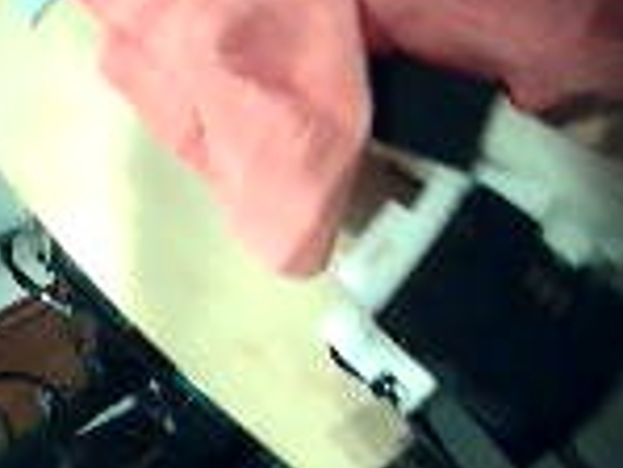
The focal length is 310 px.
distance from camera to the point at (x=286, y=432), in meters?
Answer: 0.123 meters
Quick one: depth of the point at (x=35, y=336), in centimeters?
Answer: 102.8 centimeters
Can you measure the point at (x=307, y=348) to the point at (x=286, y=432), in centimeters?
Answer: 5.4 centimeters
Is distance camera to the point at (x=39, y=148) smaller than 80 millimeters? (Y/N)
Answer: N
